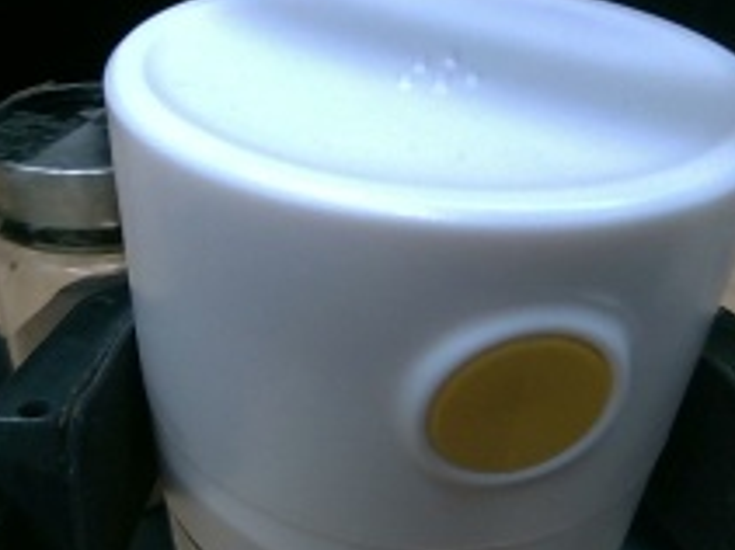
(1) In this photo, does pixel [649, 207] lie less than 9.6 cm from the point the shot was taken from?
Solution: Yes
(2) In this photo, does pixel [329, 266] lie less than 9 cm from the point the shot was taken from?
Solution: Yes
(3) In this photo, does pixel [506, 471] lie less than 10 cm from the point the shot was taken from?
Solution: Yes
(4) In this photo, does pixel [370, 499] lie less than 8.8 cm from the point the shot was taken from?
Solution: Yes
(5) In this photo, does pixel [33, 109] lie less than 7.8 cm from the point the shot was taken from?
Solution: No
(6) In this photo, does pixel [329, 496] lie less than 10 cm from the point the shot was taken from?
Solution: Yes
